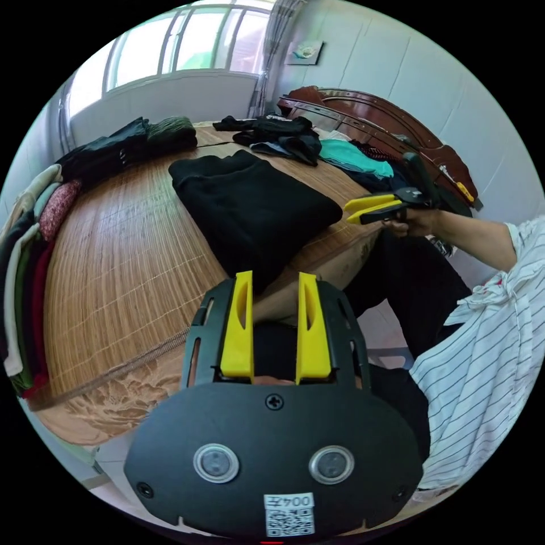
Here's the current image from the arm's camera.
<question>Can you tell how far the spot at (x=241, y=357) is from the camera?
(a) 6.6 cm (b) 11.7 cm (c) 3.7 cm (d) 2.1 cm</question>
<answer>(a) 6.6 cm</answer>
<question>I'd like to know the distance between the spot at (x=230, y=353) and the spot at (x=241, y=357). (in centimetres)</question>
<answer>0.6 cm.</answer>
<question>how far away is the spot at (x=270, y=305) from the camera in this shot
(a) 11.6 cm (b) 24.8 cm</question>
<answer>(b) 24.8 cm</answer>
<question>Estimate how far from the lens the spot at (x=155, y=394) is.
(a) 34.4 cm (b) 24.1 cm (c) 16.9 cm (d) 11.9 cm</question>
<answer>(c) 16.9 cm</answer>
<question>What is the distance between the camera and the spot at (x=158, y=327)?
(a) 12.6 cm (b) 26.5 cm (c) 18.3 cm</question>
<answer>(c) 18.3 cm</answer>
